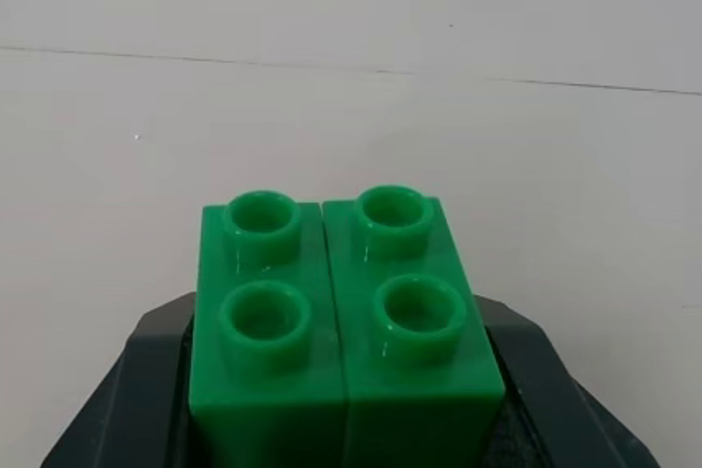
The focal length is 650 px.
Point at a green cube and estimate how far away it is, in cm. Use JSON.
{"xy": [424, 386], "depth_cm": 6.4}
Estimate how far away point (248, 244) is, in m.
0.076
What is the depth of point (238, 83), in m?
0.207
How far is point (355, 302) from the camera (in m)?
0.074
